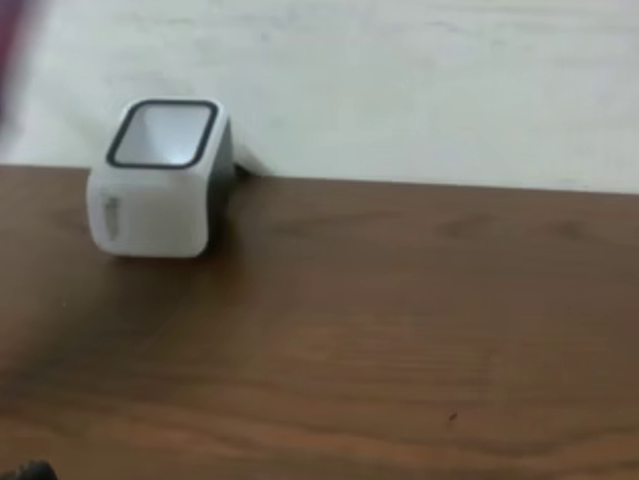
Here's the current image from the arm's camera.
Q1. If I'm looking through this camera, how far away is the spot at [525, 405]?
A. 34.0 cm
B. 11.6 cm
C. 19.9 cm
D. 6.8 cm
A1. A

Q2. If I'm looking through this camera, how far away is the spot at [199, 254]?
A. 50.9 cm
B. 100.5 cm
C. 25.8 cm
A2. A

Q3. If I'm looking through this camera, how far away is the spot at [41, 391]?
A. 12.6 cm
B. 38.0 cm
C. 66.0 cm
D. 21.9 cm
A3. B

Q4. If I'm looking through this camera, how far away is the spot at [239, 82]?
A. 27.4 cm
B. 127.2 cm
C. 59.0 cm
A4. C

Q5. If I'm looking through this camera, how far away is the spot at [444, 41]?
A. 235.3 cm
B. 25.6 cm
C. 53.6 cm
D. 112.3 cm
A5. C

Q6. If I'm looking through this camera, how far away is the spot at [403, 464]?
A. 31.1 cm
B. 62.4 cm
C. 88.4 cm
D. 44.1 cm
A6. A

